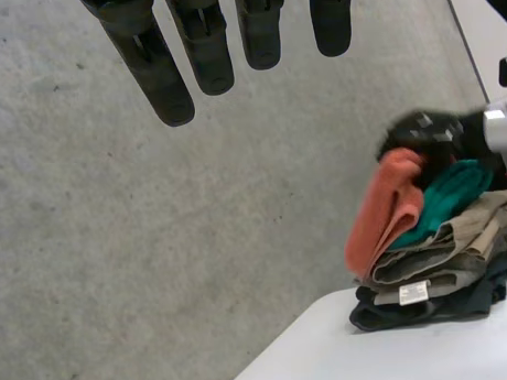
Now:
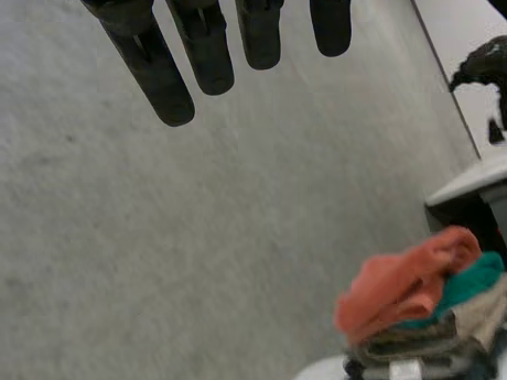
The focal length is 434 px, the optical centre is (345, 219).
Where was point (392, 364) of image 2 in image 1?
[401, 287]
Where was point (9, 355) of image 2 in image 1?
[38, 273]
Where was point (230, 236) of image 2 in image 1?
[242, 170]
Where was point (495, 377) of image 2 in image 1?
[504, 297]
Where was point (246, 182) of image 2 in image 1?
[255, 117]
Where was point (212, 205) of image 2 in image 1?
[222, 139]
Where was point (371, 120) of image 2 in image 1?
[380, 59]
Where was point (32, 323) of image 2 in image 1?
[57, 245]
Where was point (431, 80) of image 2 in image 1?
[441, 20]
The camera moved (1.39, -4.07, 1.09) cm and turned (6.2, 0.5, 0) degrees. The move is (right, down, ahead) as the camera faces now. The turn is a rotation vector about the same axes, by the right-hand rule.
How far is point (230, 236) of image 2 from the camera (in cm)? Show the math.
In image 1: (242, 170)
Lens distortion: small
Corrected for the turn = (242, 170) rotated by (-6.2, -0.5, 0) degrees = (239, 217)
Shift in y = 217 - 236 = -19 px
Pixels from centre = 217 - 219 = -2 px
Depth = (focal length × move down - pixels from centre × move ahead) / shift = (434 × (-4.07) - (-2) × 1.09) / (-19) = (-1766.38 - (-2.18)) / (-19) = -1764.2 / (-19) = 92.9 cm
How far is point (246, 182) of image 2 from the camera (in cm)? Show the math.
In image 1: (255, 117)
Lens distortion: small
Corrected for the turn = (255, 117) rotated by (-6.2, -0.5, 0) degrees = (253, 165)
Shift in y = 165 - 182 = -17 px
Pixels from centre = 165 - 219 = -54 px
Depth = (focal length × move down - pixels from centre × move ahead) / shift = (434 × (-4.07) - (-54) × 1.09) / (-17) = (-1766.38 - (-58.86)) / (-17) = -1707.52 / (-17) = 100.4 cm
